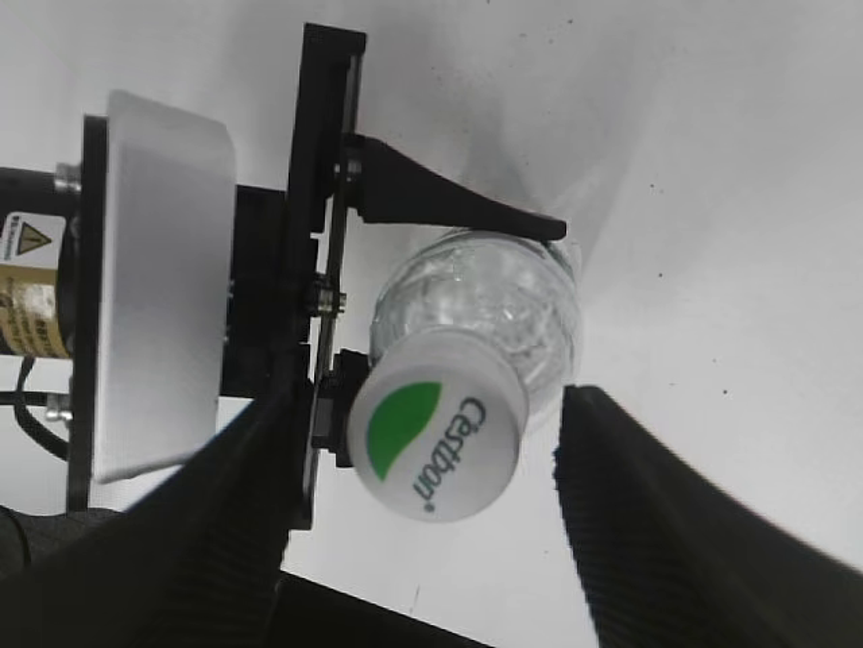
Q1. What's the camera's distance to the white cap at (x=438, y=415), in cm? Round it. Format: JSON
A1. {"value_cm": 12}

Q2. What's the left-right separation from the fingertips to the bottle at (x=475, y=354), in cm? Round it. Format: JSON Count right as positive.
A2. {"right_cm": 1}

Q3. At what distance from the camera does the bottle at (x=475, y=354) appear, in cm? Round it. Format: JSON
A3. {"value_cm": 12}

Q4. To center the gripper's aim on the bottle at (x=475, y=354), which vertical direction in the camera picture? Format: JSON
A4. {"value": "up"}

